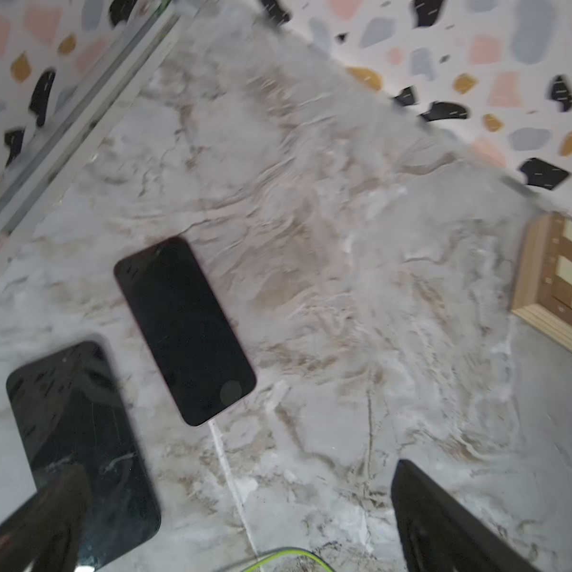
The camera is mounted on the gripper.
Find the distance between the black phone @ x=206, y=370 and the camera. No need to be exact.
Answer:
0.27 m.
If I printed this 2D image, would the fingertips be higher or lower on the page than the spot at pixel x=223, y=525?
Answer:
Higher.
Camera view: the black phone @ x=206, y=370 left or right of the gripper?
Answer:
Left.
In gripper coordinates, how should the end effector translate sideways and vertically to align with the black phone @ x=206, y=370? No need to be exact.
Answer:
Left: 0.03 m and down: 0.08 m.
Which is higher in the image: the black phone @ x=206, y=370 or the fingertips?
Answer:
The black phone @ x=206, y=370.
